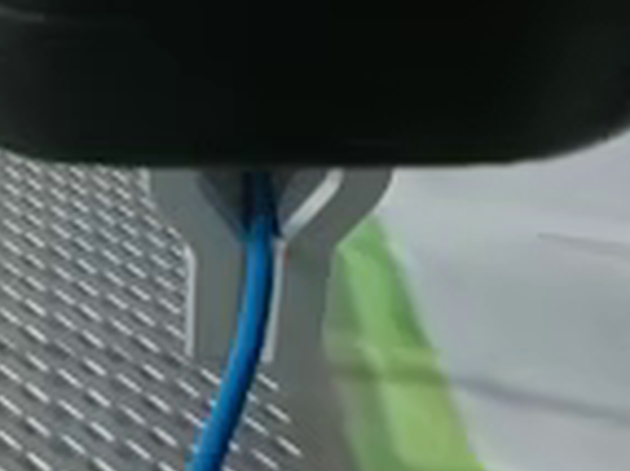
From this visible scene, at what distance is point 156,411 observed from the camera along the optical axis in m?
0.432

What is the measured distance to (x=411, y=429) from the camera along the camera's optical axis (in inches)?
17.74

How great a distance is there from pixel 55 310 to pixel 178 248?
0.084 m

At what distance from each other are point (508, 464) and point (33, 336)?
0.547ft

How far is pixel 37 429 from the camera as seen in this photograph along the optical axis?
1.338ft

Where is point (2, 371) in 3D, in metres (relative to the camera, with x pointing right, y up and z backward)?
(-0.103, -0.045, -0.433)

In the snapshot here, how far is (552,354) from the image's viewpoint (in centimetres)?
54.5

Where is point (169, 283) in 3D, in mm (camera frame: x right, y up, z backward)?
(-56, -19, -517)

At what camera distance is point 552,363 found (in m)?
0.536

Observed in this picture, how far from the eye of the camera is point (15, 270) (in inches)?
19.73

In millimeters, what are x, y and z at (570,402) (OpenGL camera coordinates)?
(93, -62, -506)

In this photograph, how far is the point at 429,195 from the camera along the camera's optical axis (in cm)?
67.5

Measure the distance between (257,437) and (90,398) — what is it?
0.056 meters

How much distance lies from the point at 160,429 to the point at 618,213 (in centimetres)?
38.1

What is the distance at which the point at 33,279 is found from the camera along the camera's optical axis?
1.635 feet

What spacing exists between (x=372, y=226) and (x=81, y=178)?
0.133 metres

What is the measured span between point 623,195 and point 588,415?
0.284m

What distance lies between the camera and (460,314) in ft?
1.808
